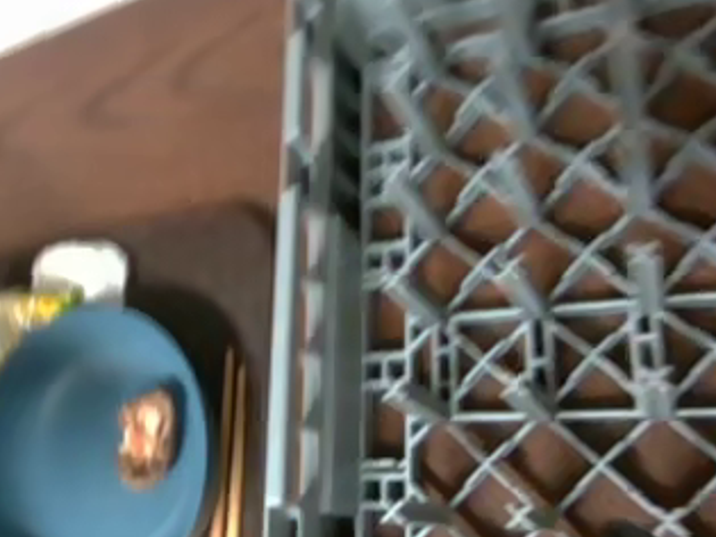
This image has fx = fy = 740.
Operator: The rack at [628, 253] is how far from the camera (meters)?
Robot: 0.399m or so.
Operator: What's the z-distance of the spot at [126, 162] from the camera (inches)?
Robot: The camera is 22.6in from the spot at [126, 162].
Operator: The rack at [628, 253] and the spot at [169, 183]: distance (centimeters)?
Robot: I get 32.3cm.
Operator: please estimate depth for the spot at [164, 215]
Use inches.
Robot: The depth is 21.2in.
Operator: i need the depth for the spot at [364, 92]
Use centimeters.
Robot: 48.4cm.
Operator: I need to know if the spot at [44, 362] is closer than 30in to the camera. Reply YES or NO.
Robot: YES
